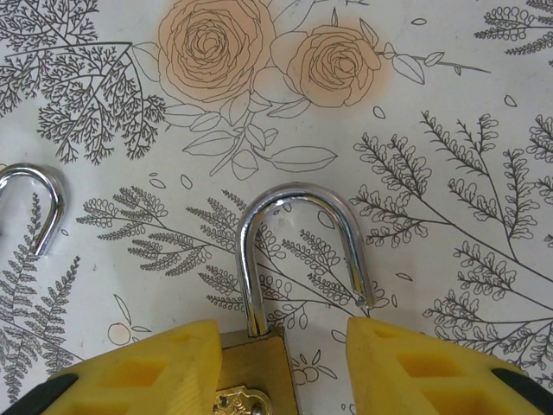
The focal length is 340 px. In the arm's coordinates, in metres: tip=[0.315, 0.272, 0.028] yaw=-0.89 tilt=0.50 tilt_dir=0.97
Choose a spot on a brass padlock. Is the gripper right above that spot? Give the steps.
Brass padlock: pixel (256, 380)
Where the gripper would land: (289, 320)
Offset right in the picture ≈ -0.008 m
Offset up in the picture ≈ -0.015 m
Picture right, in the arm's axes = (cos(yaw), sin(yaw)) = (cos(-0.89), sin(-0.89)) = (0.629, -0.777)
Picture up, in the arm's axes = (-sin(yaw), cos(yaw)) = (0.777, 0.629)
Move = offset right × picture right + offset up × picture up = -0.008 × (0.629, -0.777) + (-0.015) × (0.777, 0.629) = (-0.017, -0.003) m
Target = tip + move = (0.315, 0.272) + (-0.017, -0.003) = (0.298, 0.269) m
Distance to move = √((-0.017)² + (-0.003)²) = 0.017 m
Lined up (within 0.02 m)? 0.017 < 0.02, so yes
